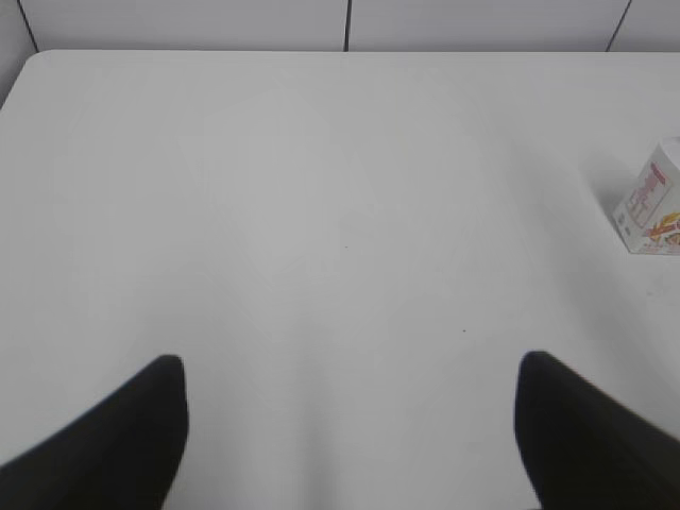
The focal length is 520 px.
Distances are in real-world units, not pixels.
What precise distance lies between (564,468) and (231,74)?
60.9 cm

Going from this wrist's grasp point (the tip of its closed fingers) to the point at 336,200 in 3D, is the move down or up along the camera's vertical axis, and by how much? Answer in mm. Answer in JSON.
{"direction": "up", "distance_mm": 70}

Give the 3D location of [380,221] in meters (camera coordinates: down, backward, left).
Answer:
(-0.015, -0.464, -0.036)

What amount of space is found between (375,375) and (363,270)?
94 millimetres

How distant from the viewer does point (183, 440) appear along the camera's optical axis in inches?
4.62

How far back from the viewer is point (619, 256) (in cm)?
44.4

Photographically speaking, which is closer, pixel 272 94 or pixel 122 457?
pixel 122 457

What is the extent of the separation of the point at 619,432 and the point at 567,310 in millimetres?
346

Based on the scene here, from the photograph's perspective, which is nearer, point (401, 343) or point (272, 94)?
point (401, 343)

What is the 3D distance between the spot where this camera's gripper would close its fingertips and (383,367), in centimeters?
25.2

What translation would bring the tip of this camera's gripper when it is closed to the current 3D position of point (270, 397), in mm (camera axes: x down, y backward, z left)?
(70, -227, 49)

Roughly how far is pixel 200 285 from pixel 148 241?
68mm

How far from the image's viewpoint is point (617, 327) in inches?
15.51

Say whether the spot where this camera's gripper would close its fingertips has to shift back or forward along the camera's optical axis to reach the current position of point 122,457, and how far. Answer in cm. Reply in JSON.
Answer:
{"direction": "back", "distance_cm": 3.1}

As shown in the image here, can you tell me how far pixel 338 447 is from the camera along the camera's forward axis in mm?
325

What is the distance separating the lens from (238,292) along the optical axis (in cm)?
40.5

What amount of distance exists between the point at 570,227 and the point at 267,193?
0.899 feet

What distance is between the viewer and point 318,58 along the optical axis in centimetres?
66.4

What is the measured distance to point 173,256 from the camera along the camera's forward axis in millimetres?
428

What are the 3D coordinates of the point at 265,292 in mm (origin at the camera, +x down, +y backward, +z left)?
(43, -406, 58)

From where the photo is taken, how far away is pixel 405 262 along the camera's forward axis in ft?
1.418

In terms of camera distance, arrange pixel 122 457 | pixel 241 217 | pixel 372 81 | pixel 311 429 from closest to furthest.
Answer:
pixel 122 457
pixel 311 429
pixel 241 217
pixel 372 81

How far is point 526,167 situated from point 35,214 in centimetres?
45.8

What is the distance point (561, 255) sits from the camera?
1.454 feet

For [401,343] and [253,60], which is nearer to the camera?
[401,343]

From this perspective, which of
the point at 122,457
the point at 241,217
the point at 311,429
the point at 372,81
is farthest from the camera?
the point at 372,81

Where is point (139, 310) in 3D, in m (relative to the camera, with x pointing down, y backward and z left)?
(0.054, -0.391, 0.149)
